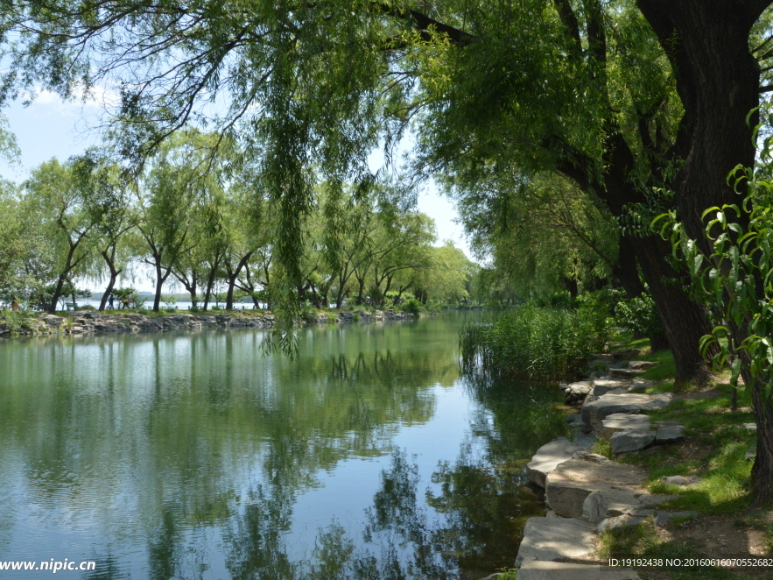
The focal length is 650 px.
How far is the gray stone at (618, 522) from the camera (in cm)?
434.8
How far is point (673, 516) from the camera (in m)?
4.199
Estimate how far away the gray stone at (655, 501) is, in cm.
462.7
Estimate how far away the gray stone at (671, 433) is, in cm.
613.7
